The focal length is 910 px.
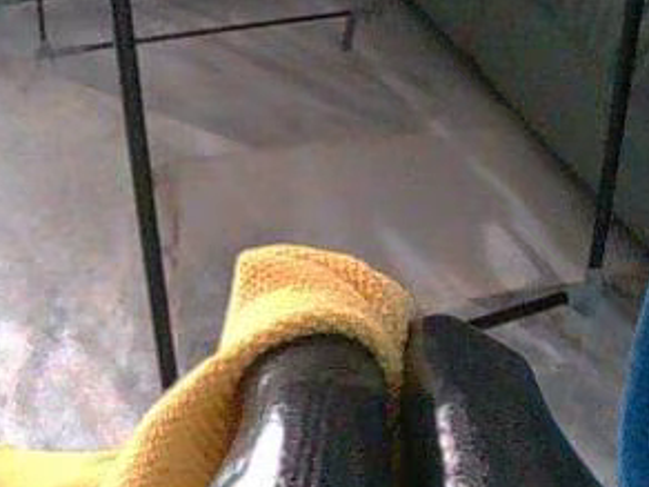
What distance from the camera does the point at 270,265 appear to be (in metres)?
0.095

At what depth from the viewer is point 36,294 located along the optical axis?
98.2 cm

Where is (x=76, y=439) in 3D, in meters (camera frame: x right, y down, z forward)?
(-0.244, 0.192, 0.870)

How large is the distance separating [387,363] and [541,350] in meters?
0.999

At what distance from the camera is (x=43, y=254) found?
102.0cm

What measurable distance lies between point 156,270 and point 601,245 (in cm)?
55.1

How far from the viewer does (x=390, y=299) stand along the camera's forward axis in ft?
0.296

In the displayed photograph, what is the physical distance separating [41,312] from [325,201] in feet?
1.248

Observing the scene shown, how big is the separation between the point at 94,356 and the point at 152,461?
2.905 feet

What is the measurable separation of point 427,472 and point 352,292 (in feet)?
0.083

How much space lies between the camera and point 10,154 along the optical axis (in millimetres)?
1120

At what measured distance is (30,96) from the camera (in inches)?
47.07

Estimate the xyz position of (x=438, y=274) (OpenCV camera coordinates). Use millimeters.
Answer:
(138, 38, 1094)

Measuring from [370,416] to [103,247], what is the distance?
1006 mm

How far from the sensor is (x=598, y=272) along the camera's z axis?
3.581 ft

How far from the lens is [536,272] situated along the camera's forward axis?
3.696ft

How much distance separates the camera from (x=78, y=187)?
109.8 cm

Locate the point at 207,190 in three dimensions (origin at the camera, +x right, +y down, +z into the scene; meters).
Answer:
(-0.146, -0.066, 1.130)
